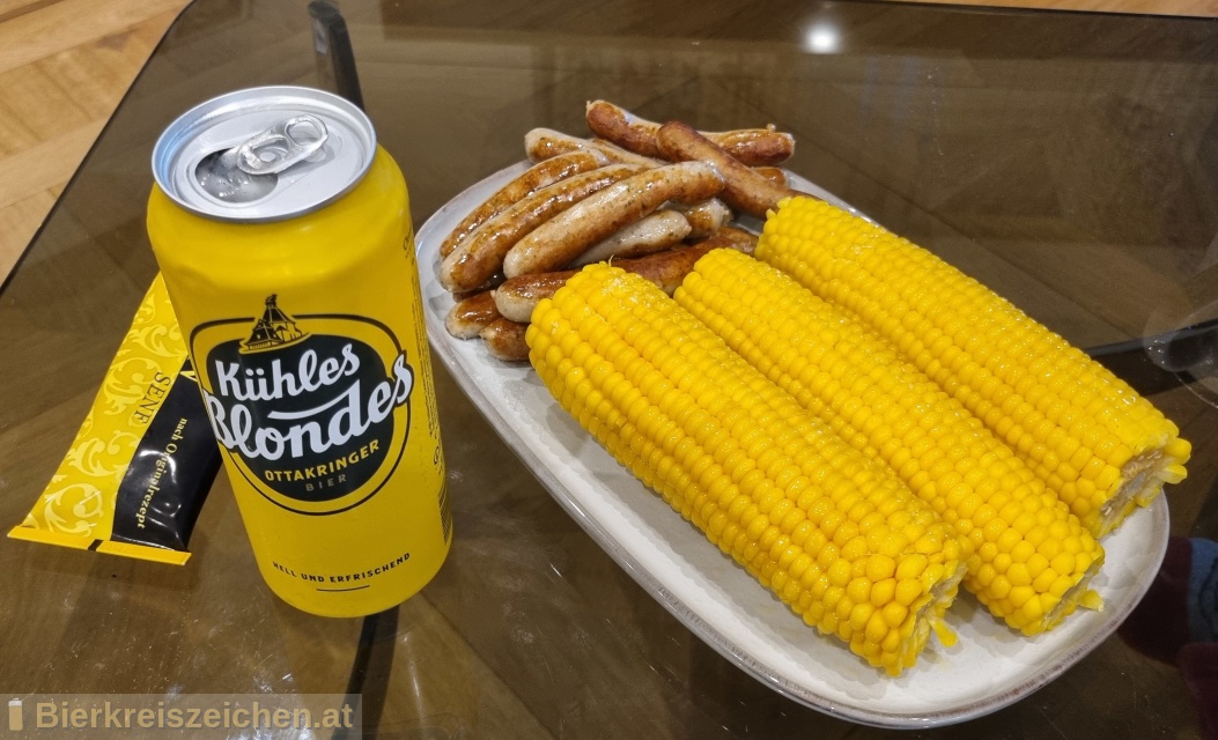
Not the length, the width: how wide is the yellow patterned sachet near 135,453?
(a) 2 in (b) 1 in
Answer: (a) 2 in
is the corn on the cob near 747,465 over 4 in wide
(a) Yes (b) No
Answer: (b) No
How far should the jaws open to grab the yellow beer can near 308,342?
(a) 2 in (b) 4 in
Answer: (a) 2 in
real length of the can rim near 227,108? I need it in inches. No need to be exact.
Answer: 2 in
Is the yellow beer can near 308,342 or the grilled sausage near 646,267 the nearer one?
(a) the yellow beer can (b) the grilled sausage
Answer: (a) the yellow beer can
